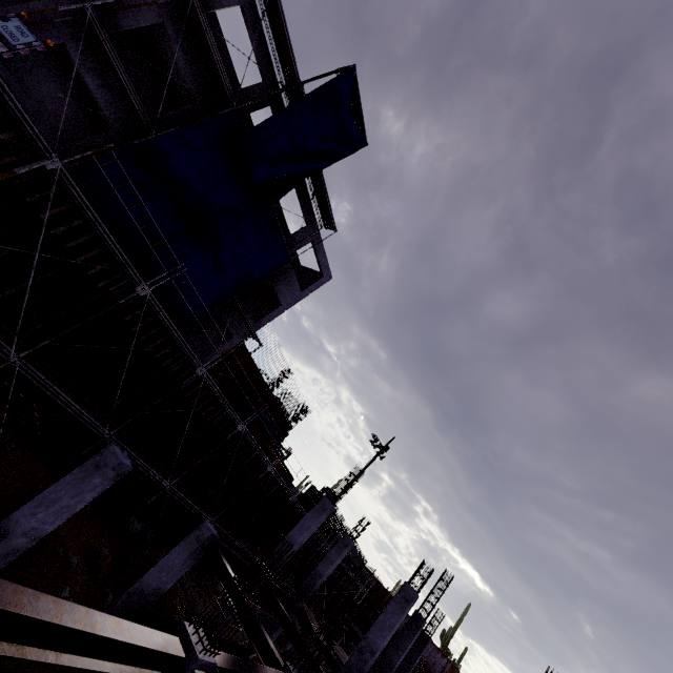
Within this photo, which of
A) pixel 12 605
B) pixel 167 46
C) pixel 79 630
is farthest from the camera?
pixel 167 46

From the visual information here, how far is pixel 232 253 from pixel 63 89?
10.3 m

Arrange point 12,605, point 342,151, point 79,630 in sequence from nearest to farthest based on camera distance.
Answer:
point 12,605, point 79,630, point 342,151

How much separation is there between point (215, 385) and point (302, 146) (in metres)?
13.2

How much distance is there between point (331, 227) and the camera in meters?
22.5

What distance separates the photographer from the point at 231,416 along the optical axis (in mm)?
17562

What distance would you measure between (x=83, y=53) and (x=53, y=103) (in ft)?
14.3

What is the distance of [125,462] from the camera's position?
8438 millimetres

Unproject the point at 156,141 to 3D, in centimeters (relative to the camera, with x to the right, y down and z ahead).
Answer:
(-747, -807, 1393)

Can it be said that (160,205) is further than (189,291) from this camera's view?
No

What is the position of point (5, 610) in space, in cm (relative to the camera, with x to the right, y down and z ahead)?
(-295, 244, 300)

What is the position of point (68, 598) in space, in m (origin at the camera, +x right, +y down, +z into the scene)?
(-7.82, 7.66, 9.83)

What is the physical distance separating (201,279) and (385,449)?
24635mm

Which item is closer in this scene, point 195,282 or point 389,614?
point 389,614

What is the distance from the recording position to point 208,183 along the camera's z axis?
15875 millimetres

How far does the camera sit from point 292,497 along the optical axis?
21.2 metres

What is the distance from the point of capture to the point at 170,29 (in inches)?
564

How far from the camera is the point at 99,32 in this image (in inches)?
475

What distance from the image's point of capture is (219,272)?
1778 centimetres

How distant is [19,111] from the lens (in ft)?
29.0

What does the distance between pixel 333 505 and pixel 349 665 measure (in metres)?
5.72

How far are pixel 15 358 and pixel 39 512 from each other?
465 centimetres

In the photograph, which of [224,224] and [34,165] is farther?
[224,224]
